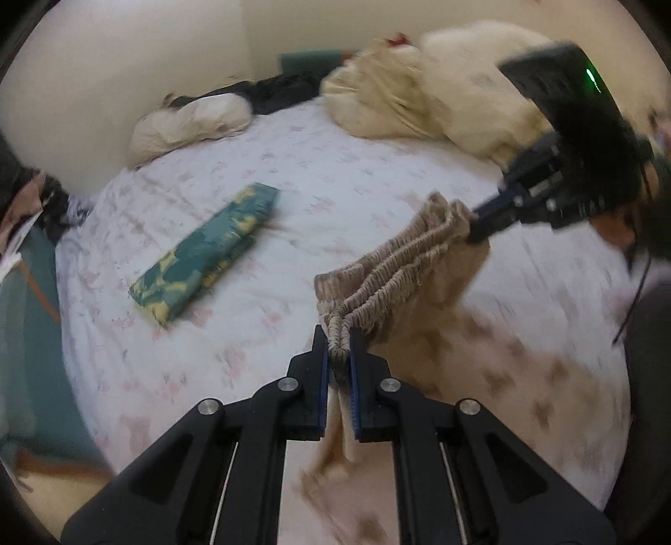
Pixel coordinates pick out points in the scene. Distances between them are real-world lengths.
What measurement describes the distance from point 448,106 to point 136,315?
783mm

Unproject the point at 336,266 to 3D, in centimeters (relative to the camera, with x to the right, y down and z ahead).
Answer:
(-0.1, -0.6, 38.5)

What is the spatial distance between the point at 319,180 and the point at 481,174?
1.278ft

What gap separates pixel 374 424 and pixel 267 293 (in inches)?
12.55

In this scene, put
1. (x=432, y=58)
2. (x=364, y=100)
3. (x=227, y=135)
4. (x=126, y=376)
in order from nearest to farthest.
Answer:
(x=126, y=376), (x=432, y=58), (x=364, y=100), (x=227, y=135)

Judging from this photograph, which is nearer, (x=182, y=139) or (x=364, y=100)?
(x=364, y=100)

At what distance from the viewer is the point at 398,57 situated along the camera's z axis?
1.609ft

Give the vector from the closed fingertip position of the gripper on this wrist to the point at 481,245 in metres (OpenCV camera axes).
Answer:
(0.112, -0.054, 0.047)

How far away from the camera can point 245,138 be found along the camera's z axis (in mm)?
736

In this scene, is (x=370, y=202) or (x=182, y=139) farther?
(x=182, y=139)

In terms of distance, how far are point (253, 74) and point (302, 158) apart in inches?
50.94

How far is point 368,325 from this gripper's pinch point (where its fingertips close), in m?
0.018

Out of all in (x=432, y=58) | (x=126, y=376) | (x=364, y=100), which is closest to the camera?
(x=126, y=376)

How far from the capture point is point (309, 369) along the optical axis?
91 millimetres

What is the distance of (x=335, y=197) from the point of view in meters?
0.487

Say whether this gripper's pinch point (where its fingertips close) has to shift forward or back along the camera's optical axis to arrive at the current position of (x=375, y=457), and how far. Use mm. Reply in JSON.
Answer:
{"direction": "forward", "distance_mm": 96}

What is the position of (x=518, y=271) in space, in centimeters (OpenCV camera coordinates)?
(30.1, 0.2, 35.3)

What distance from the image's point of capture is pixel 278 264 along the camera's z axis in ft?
1.292

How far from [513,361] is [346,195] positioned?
40.7 centimetres

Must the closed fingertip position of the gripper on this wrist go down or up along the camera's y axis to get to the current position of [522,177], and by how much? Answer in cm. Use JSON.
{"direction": "up", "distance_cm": 10.4}

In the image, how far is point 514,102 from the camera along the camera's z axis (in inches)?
15.01

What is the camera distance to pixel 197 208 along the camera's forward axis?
1.689ft

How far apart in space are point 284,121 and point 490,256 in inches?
30.87

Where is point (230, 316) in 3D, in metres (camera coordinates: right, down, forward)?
(-0.151, 0.065, 0.341)

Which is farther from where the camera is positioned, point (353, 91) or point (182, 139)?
point (182, 139)

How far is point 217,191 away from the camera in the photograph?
0.546 m

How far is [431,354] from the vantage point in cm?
29.2
